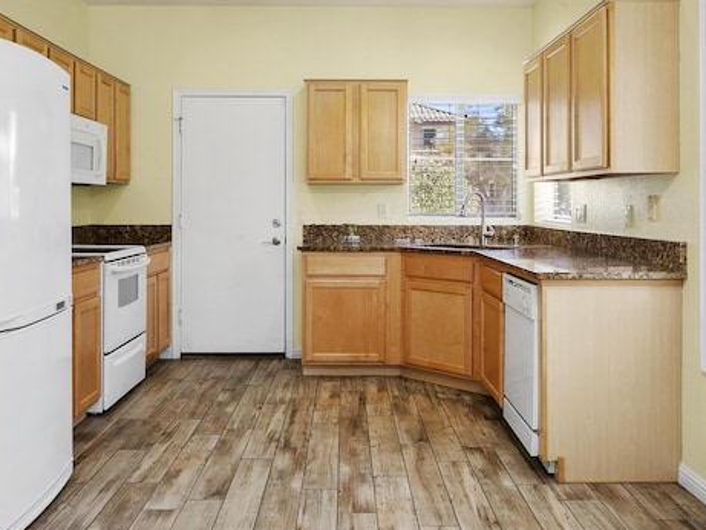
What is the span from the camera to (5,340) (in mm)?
2163

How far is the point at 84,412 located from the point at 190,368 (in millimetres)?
1212

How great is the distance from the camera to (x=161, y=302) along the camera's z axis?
4.71 metres

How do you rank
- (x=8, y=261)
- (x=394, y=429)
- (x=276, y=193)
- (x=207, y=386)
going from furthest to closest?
(x=276, y=193) > (x=207, y=386) > (x=394, y=429) > (x=8, y=261)

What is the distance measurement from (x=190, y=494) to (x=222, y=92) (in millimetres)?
3265

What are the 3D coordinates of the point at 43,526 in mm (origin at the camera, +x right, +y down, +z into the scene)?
(-1130, 953, 2332)

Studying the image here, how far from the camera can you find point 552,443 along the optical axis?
2.75 meters

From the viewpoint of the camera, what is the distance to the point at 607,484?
2723mm

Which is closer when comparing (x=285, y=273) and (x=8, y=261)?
(x=8, y=261)

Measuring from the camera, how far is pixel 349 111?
465 cm

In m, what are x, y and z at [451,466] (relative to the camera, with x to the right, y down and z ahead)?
(0.44, 0.91, 2.89)

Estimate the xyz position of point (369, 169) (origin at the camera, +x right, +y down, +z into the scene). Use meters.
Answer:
(0.12, -0.71, 4.69)

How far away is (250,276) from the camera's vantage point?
4.98 metres

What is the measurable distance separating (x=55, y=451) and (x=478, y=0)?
4.11 meters

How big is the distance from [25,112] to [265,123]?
111 inches

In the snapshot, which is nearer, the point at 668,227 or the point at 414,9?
the point at 668,227

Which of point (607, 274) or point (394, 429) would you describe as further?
point (394, 429)

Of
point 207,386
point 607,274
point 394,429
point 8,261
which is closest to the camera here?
point 8,261

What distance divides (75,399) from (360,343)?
1.89 m

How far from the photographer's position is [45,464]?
2.43m

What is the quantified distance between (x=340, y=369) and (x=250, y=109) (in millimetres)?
2129

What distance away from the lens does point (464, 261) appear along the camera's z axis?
4.03m

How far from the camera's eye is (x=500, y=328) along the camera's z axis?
344cm
